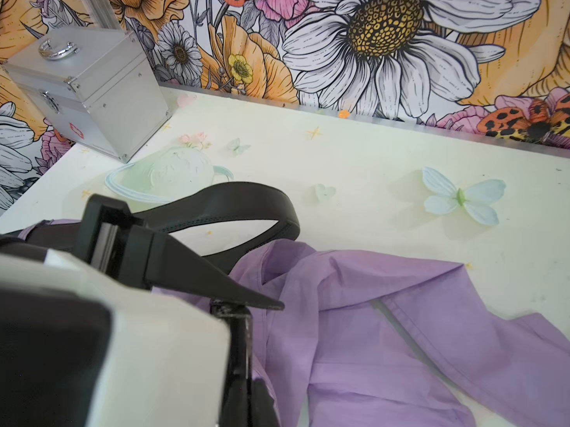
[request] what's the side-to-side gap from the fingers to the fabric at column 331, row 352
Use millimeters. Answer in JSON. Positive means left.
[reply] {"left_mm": -90}
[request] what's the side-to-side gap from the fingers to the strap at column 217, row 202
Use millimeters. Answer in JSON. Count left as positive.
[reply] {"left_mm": 26}
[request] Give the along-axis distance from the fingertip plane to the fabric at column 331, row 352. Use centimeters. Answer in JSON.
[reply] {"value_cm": 14.4}
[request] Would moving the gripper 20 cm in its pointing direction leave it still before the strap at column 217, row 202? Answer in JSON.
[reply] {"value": false}
